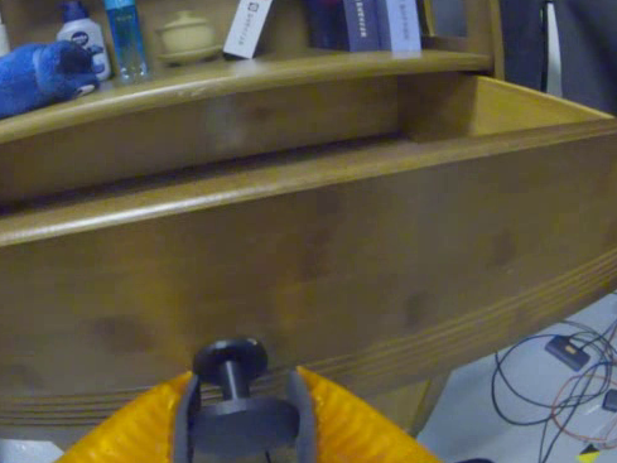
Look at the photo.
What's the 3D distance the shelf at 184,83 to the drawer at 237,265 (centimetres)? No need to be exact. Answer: 18 cm.
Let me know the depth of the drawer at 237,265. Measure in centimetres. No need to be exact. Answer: 13 cm.
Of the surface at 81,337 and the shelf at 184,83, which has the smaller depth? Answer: The surface at 81,337.
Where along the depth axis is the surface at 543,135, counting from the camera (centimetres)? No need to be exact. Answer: 15 cm.
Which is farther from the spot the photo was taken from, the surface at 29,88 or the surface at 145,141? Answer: The surface at 145,141.
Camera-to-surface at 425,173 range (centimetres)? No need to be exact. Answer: 14 cm.
